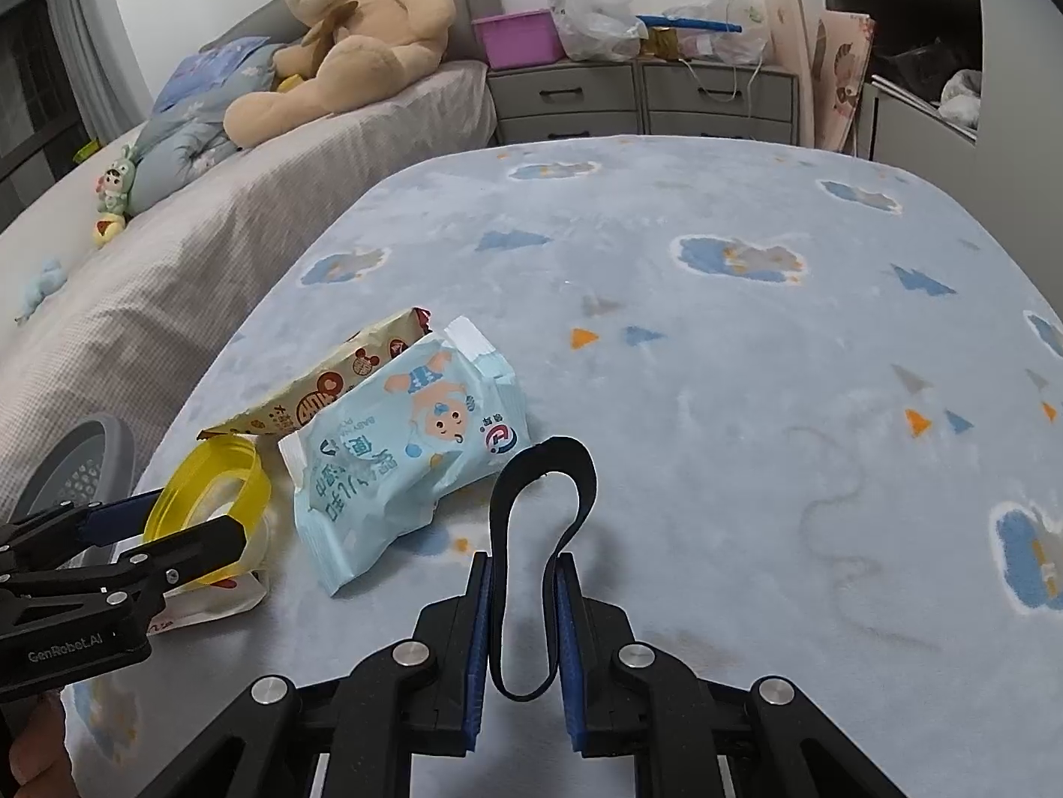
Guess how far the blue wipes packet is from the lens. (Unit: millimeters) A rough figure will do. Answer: That's 162 mm.
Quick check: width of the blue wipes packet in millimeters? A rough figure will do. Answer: Probably around 54 mm.
